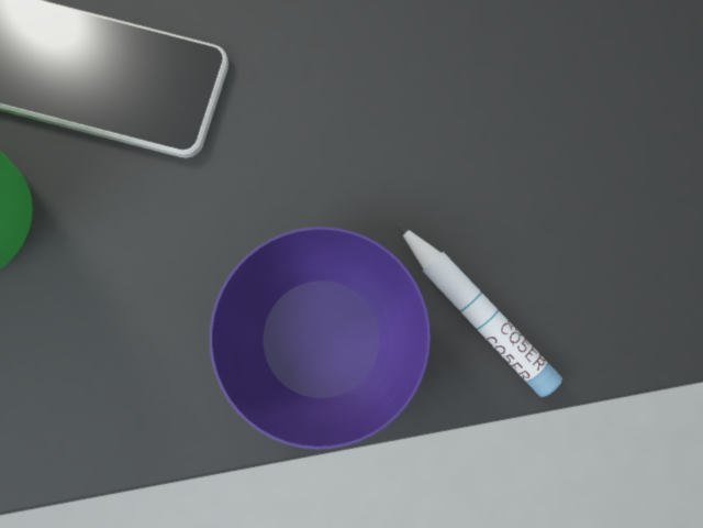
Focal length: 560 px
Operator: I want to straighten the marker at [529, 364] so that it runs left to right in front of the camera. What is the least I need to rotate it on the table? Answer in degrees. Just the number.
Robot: 48
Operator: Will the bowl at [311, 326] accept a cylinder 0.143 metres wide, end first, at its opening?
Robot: Nope.
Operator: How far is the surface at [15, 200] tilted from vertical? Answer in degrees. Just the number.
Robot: 7
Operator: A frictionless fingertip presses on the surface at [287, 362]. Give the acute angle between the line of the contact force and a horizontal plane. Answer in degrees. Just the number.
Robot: 90
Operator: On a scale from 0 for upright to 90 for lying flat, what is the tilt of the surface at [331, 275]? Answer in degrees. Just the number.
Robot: 46
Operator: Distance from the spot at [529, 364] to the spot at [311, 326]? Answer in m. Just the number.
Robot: 0.117
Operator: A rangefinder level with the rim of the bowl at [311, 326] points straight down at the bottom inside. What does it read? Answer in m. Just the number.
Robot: 0.042
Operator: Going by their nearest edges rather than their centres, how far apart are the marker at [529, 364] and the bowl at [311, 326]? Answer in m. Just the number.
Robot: 0.025
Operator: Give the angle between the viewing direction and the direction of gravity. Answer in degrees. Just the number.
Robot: 10
